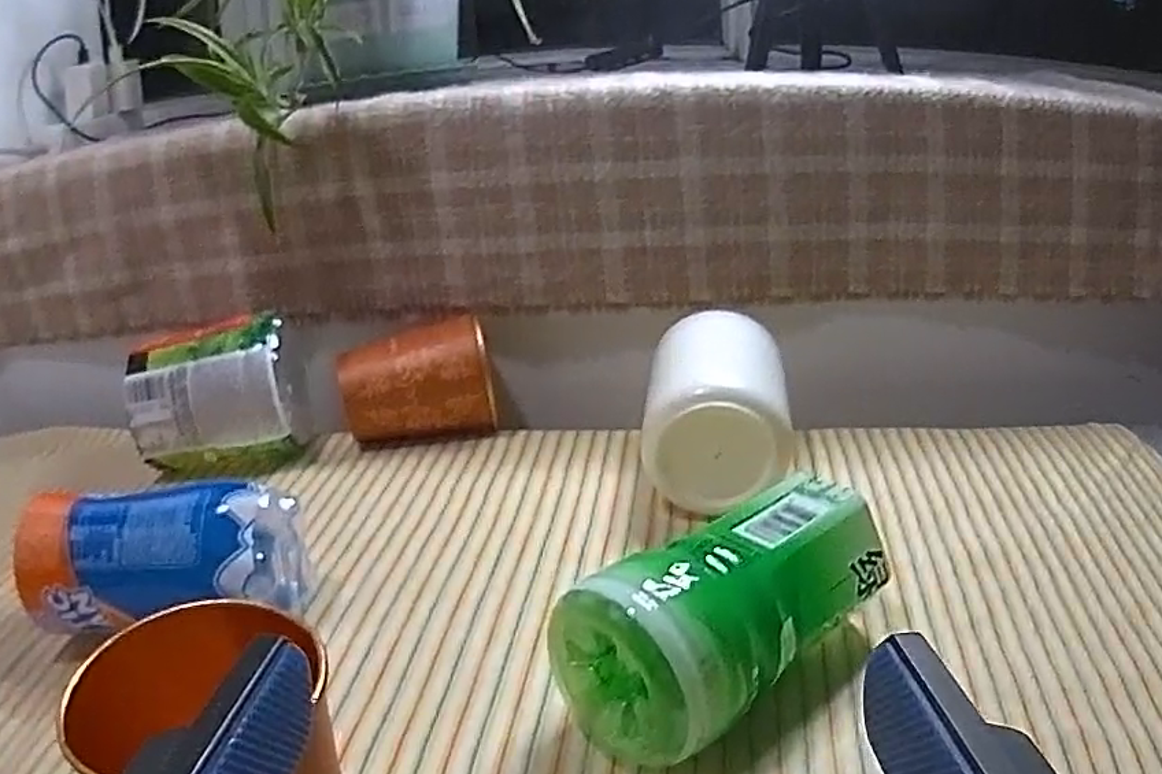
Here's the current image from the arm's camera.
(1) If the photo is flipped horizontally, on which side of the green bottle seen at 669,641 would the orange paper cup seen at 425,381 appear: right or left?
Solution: Right
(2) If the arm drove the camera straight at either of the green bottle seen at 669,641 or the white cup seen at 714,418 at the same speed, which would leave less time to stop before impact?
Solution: The green bottle
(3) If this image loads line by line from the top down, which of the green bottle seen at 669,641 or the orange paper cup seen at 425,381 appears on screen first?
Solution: The orange paper cup
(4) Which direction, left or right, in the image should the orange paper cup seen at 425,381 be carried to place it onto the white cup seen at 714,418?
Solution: Right
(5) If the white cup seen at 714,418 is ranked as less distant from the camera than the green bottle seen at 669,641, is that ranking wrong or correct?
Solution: Wrong
